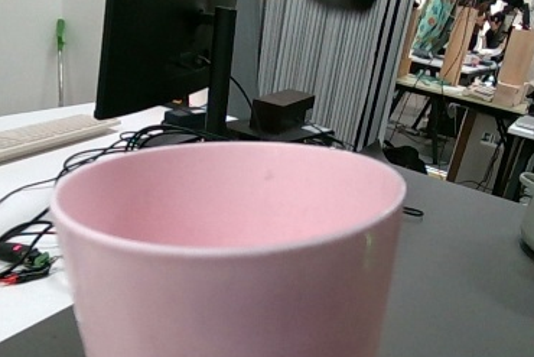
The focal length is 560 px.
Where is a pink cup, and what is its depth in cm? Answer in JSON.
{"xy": [228, 265], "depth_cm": 8.5}
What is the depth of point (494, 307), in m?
0.817
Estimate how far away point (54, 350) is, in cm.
58.3
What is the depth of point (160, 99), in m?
1.023
